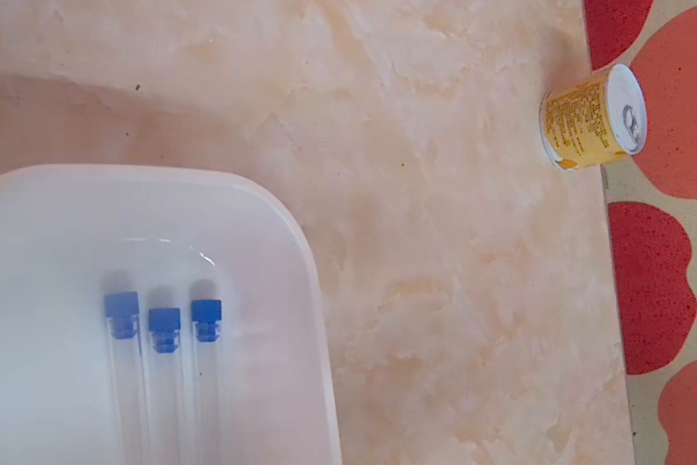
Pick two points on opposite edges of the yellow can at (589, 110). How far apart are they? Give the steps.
Actual span ~ 7.0 cm
Opposite edges: (580, 82), (607, 161)
Apparent span = sqrt((607 - 580)**2 + (161 - 82)**2) = 83 px
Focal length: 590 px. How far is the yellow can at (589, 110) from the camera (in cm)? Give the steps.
Distance from the camera = focal length * actual span / apparent span = 590 * 7.0 / 83 = 49.8 cm
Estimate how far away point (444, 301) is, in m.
0.444
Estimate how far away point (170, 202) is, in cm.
26.4
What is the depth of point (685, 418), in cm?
64.5
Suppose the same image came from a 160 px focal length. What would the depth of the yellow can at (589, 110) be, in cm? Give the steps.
Distance from the camera = focal length * actual span / apparent span = 160 * 7.0 / 83 = 13.5 cm
